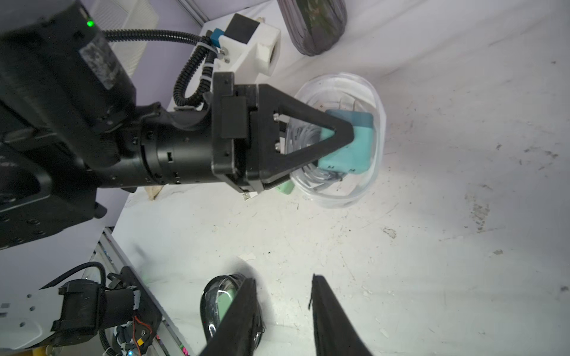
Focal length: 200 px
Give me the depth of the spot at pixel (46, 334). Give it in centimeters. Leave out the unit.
30.4
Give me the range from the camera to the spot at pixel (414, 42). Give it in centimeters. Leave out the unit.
29.0
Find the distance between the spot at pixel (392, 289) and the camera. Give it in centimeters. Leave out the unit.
22.2
